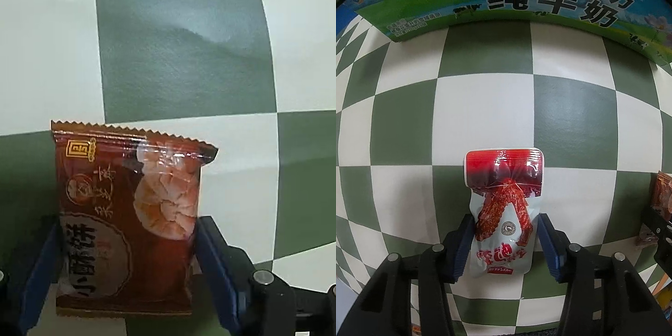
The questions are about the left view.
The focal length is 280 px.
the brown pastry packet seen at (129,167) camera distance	107mm
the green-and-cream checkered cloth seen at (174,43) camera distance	113mm
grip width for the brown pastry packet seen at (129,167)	55mm
